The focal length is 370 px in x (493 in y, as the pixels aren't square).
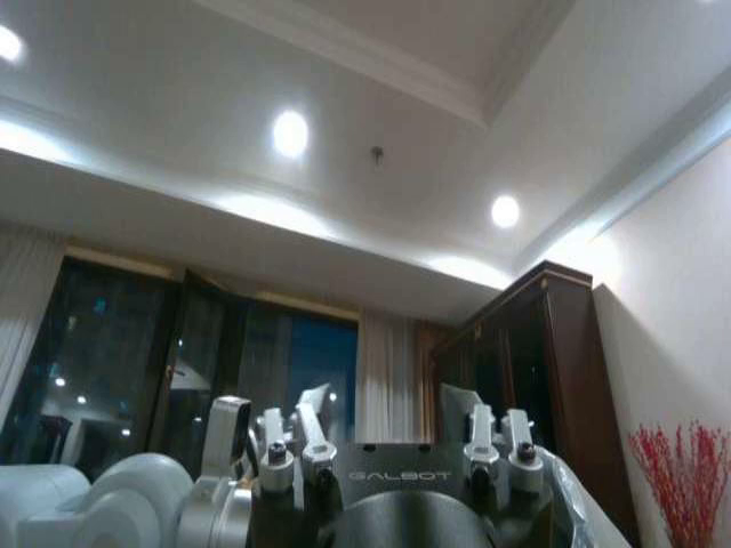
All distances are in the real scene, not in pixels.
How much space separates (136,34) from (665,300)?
10.135ft

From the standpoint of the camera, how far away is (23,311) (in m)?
2.770

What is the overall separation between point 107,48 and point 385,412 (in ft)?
9.697

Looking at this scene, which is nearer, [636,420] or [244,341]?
[636,420]

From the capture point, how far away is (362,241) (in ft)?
9.523

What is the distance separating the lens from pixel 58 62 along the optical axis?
2049 mm

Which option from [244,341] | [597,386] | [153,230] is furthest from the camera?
[244,341]

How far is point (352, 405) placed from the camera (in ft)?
12.004

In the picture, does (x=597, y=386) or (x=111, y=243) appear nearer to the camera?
(x=597, y=386)

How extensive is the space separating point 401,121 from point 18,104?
234.4 cm

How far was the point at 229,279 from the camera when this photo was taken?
11.437 ft

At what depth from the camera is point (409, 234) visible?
3.076 metres

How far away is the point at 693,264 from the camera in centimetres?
199.9

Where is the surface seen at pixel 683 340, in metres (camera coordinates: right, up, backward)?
(1.709, -0.241, -1.996)

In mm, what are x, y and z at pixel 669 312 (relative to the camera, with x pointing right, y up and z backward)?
(1702, -131, -2079)

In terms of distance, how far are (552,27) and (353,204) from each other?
1558 mm

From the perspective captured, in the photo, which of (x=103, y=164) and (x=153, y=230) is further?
(x=153, y=230)

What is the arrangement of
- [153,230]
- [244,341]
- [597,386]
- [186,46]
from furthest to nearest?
[244,341]
[153,230]
[597,386]
[186,46]

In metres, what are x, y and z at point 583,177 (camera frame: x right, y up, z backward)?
(1.485, 0.539, -2.553)

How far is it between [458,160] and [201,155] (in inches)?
68.89

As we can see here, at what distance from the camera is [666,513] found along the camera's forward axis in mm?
1747

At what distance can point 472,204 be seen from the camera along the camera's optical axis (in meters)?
2.821

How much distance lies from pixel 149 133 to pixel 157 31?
2.194 feet
